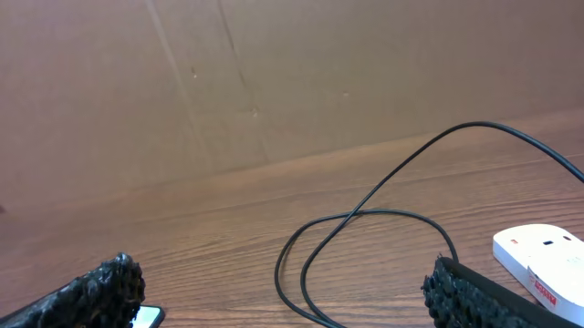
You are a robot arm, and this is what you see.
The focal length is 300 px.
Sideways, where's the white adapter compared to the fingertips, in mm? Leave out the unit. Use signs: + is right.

220

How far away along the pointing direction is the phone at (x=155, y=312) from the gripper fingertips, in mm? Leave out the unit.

161

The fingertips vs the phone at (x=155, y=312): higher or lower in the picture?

higher

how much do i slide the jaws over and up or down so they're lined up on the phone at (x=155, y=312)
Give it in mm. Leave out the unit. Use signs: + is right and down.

-154, 224

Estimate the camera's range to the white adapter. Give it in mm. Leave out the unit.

259

